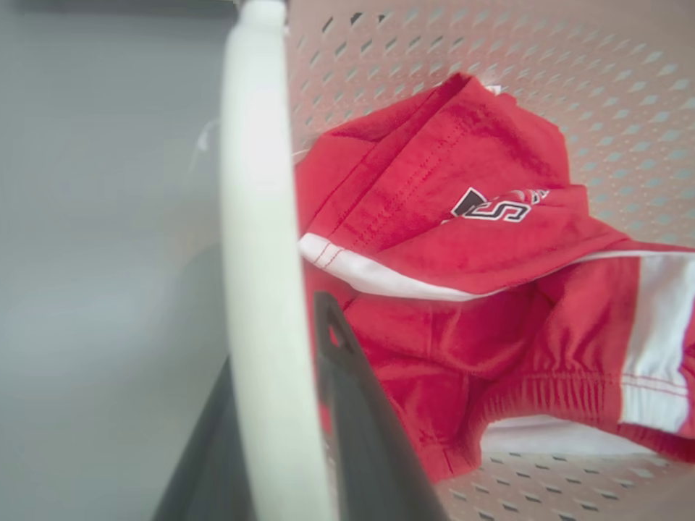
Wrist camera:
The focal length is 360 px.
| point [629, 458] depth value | 185 mm |
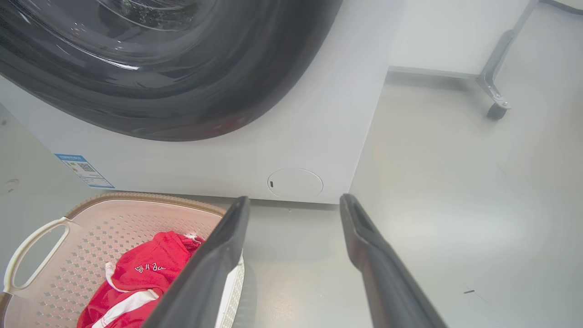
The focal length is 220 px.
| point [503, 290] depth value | 336 mm |
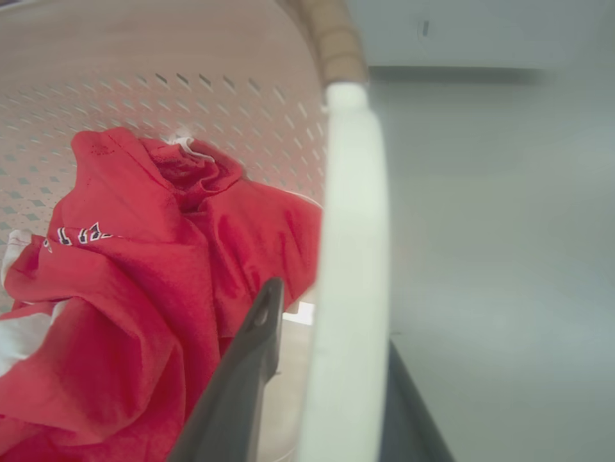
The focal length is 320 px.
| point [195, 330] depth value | 150 mm |
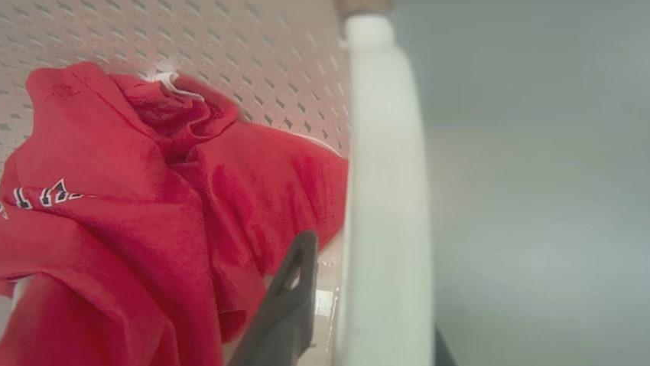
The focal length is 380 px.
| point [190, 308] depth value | 155 mm |
